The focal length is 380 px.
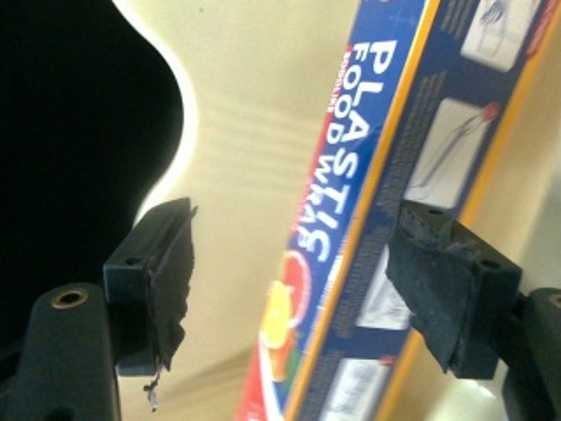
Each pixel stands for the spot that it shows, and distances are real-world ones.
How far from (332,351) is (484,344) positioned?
55mm

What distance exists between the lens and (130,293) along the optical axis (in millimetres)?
70

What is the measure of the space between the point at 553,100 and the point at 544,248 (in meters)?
0.07

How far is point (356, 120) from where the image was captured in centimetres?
12.7

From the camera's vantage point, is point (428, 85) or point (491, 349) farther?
point (428, 85)

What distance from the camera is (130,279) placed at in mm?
69

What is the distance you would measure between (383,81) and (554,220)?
14.7 centimetres

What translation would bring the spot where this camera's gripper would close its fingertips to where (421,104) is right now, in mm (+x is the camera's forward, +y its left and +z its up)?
(-16, -34, 33)

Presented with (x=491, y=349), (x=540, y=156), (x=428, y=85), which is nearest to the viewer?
(x=491, y=349)

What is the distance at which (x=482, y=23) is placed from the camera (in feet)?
0.31

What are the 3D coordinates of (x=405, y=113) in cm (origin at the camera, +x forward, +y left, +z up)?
(9.9, -3.1, 2.5)

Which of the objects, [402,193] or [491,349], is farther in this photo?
[402,193]

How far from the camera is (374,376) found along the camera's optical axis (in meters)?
0.13

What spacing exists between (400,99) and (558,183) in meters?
0.14

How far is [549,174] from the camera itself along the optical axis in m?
0.20

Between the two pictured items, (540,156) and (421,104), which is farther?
(540,156)

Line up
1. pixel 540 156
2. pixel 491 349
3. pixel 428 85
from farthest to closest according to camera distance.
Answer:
pixel 540 156 → pixel 428 85 → pixel 491 349

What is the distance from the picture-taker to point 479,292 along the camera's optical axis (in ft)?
0.23

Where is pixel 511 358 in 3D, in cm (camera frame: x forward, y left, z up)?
(7.0, -4.1, -2.6)

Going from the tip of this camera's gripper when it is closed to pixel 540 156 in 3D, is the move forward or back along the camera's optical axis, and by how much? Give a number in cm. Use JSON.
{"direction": "forward", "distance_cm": 8.9}

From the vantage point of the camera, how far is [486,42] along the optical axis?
97 millimetres

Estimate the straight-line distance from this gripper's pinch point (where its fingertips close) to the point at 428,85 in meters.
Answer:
0.05

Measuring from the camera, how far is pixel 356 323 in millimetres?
119

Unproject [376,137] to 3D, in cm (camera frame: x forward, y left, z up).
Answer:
(9.8, -2.4, 1.8)

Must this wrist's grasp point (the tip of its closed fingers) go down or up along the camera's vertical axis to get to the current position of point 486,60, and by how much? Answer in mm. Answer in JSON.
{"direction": "up", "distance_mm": 44}

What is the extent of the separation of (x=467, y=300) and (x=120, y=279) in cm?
6.5
